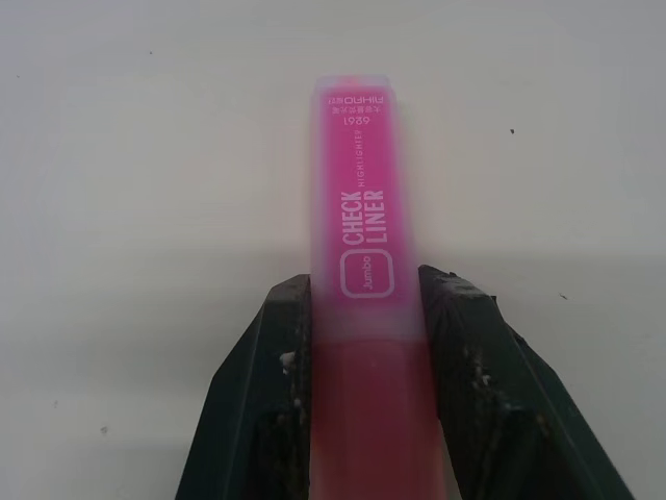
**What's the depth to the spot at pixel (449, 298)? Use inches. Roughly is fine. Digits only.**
3

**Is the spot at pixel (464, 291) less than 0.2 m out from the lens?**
yep

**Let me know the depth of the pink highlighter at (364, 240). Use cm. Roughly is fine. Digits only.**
10

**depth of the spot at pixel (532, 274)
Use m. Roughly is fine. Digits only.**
0.11

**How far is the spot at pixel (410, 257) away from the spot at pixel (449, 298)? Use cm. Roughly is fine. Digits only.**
2

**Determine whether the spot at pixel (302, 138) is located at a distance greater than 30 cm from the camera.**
nope

